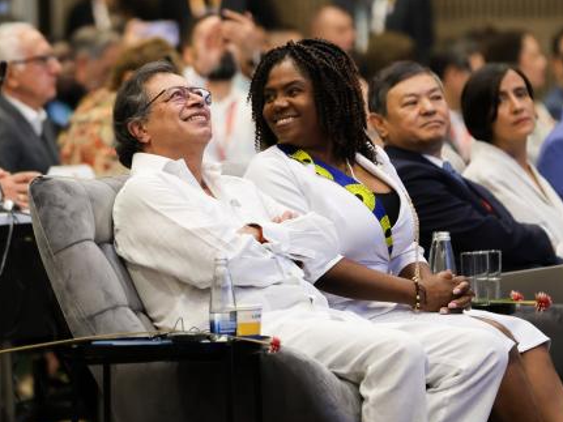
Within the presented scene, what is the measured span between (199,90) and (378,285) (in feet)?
2.49

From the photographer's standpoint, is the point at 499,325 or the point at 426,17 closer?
the point at 499,325

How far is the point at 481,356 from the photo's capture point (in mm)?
7642

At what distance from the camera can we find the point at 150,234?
769 centimetres

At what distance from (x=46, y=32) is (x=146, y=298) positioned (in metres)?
13.0

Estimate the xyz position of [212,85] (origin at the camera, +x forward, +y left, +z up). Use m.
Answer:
(13.55, 0.32, 0.59)

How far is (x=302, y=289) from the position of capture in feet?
26.0

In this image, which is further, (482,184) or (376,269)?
(482,184)

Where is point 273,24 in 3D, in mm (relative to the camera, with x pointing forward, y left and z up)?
(19095, 52, 1233)

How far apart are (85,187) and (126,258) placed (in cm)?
22

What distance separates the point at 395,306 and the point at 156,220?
1072mm

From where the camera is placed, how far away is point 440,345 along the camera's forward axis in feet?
25.4

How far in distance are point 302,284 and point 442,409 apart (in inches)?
24.4

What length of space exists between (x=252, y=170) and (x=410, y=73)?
157 cm

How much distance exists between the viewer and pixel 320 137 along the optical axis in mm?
8721

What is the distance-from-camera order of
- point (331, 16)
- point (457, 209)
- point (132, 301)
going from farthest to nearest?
1. point (331, 16)
2. point (457, 209)
3. point (132, 301)

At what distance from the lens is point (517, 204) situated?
10423mm

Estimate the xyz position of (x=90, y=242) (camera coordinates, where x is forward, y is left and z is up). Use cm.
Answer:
(762, 50, -8)

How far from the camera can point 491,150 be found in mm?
10549

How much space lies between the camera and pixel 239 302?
773 centimetres

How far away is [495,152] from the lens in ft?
34.6

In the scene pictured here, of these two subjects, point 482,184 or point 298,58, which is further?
point 482,184

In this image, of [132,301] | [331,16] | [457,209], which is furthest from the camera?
[331,16]
